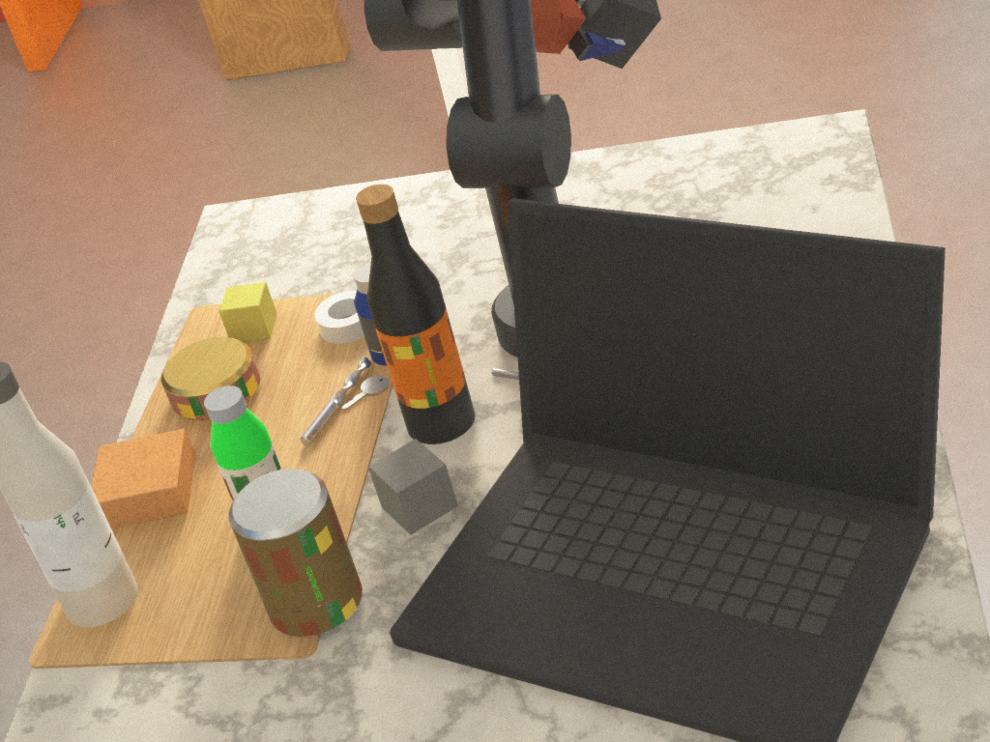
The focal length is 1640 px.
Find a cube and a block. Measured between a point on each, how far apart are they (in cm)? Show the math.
Cube: at (248, 312), depth ≈ 153.3 cm
Block: at (413, 486), depth ≈ 127.5 cm
Offset across the image ≈ 22.1 cm
Depth offset = 153.3 - 127.5 = 25.8 cm
Straight-line distance = sqrt(offset across the image^2 + depth offset^2) = sqrt(22.1^2 + 25.8^2) = 34.0 cm
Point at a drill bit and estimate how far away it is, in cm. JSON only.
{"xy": [333, 404], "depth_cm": 143.3}
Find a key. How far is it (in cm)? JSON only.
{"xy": [369, 389], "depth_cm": 145.0}
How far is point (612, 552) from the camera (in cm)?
121.7
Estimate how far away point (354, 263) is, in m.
1.631
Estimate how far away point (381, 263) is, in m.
1.287
